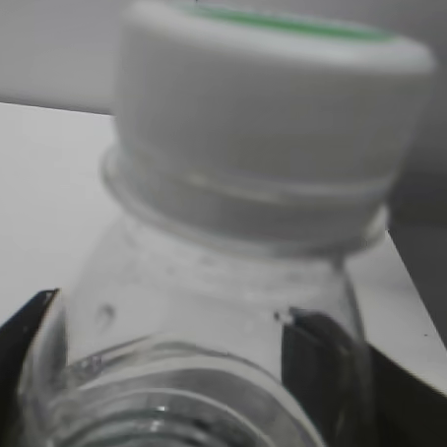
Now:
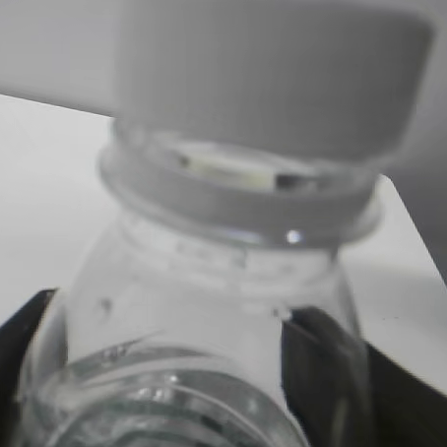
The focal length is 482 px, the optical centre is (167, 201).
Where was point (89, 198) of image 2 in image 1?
[56, 198]
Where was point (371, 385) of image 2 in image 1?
on the gripper
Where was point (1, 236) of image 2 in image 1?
out of view
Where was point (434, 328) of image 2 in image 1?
[397, 294]
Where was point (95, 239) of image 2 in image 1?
[65, 241]
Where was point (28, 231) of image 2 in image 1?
out of view
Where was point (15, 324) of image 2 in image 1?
on the gripper
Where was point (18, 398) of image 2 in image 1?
on the gripper
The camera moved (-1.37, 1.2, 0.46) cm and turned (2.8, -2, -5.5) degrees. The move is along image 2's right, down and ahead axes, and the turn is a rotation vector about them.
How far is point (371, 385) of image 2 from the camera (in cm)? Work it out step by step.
Match in image 1: it moves with the camera, so can't triangulate
Depth by eye ~ 7.9 cm
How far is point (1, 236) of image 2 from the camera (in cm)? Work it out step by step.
Match in image 1: out of view, so can't triangulate
Depth by eye ~ 32.2 cm
